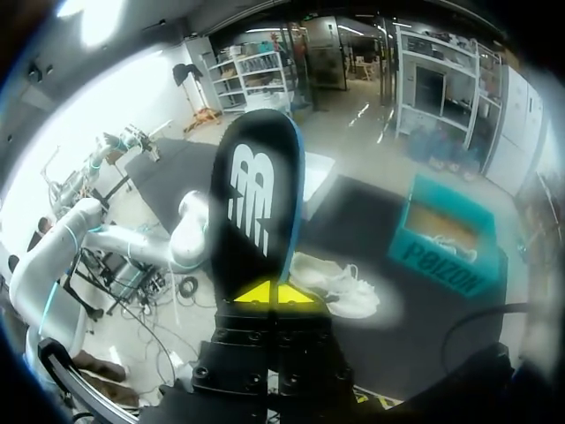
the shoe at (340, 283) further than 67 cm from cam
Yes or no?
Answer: no
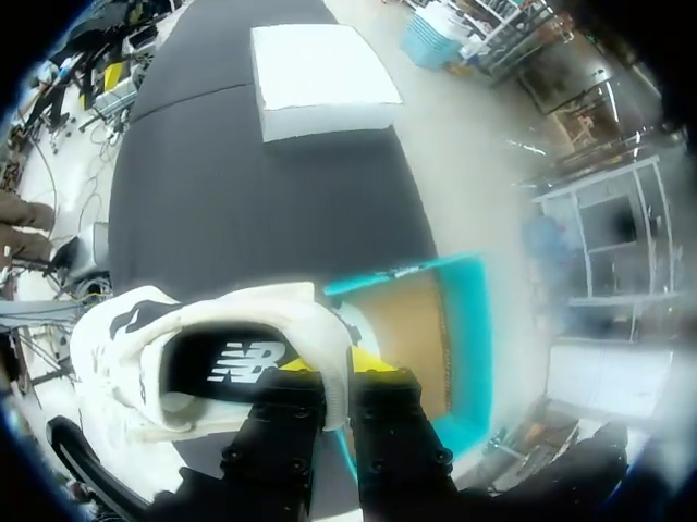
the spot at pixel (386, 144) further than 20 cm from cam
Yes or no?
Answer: yes
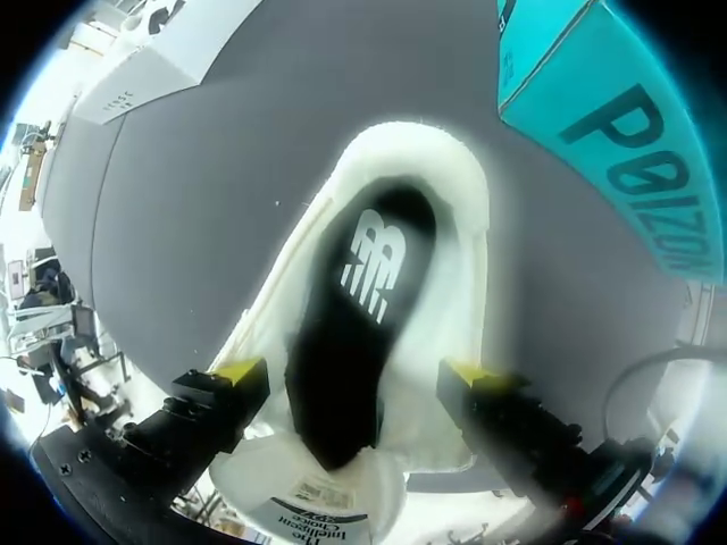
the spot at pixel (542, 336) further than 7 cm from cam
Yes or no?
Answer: yes
